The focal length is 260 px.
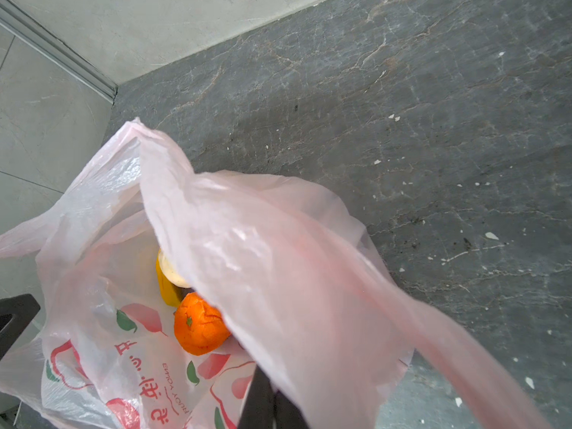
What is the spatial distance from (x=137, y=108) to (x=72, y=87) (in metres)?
0.21

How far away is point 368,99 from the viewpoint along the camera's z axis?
0.32 meters

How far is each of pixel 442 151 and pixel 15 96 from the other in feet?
2.60

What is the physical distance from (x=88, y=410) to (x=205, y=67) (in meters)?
0.50

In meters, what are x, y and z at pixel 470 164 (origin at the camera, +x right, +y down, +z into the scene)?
(0.177, -0.045, 0.253)

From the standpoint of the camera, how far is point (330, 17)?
1.264ft

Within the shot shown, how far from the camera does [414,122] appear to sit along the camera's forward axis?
288 mm

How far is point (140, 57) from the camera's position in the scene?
579 millimetres

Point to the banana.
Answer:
(166,287)

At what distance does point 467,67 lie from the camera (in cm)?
28.1

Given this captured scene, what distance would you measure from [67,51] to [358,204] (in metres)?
0.74

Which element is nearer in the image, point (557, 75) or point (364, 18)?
point (557, 75)

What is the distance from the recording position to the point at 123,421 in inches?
7.37

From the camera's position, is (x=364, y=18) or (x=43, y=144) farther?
(x=43, y=144)

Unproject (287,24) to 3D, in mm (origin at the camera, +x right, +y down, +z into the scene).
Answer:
(2, -288, 420)

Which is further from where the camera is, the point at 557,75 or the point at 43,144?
the point at 43,144

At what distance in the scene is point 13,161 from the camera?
0.52 meters

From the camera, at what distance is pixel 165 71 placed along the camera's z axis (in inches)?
21.62
